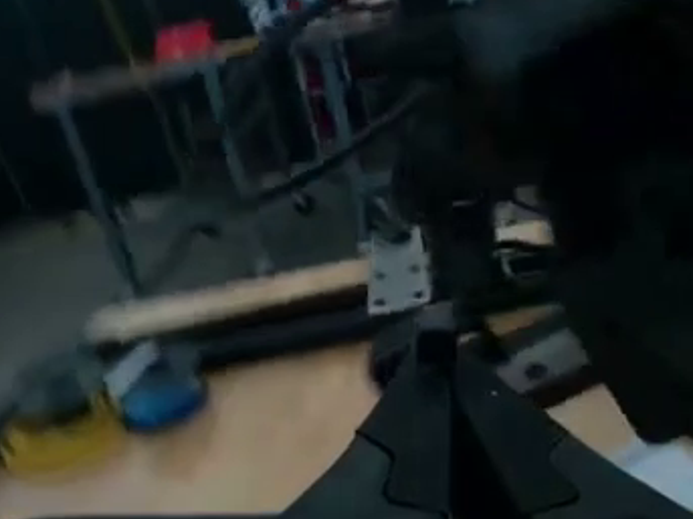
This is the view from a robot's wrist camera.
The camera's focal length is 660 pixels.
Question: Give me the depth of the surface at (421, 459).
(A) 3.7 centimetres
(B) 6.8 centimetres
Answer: (B) 6.8 centimetres

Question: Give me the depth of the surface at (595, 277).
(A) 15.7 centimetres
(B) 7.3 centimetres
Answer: (A) 15.7 centimetres

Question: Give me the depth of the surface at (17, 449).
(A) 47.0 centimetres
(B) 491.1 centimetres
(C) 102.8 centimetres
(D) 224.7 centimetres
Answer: (A) 47.0 centimetres

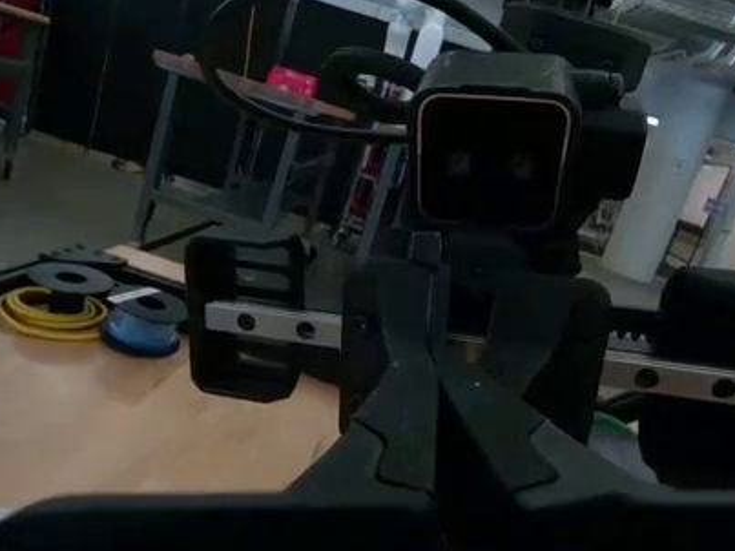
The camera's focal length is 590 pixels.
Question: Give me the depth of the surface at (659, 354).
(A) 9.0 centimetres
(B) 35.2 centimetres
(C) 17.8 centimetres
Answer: (C) 17.8 centimetres

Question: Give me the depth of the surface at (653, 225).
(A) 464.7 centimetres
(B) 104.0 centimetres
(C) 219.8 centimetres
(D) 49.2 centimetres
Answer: (A) 464.7 centimetres

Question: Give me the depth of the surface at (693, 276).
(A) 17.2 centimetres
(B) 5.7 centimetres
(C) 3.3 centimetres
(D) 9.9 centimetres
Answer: (A) 17.2 centimetres

